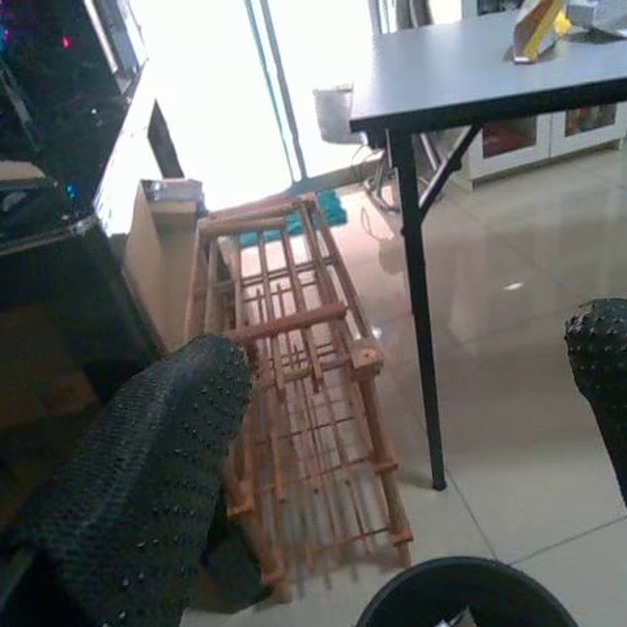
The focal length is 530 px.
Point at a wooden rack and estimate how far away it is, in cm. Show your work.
Location: (307, 473)
Endpoints: (250, 206), (335, 558)
Size in the image = √((335 - 250)² + (558 - 206)²) = 362 px
True size ≈ 63.3 cm
Depth = focal length · true size / size in the image = 530 · 63.3 / 362 = 92.7 cm
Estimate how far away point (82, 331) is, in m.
0.537
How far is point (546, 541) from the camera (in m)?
0.851
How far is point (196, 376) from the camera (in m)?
0.086
